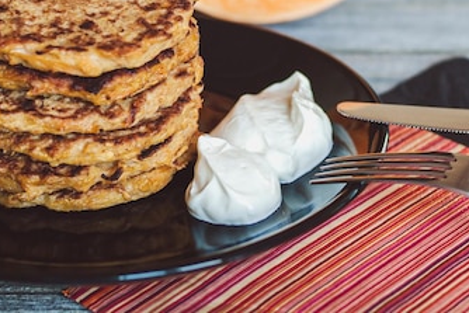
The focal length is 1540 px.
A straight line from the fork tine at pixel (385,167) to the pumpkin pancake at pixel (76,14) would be 0.12 m long.
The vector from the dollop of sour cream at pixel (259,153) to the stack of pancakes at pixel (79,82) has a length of 0.07 m.
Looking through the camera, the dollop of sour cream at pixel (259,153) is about 0.55 m away.
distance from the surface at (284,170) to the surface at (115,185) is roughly 0.06 m
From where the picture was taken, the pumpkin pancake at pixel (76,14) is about 0.54 m away.
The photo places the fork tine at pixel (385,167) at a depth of 0.54 m.
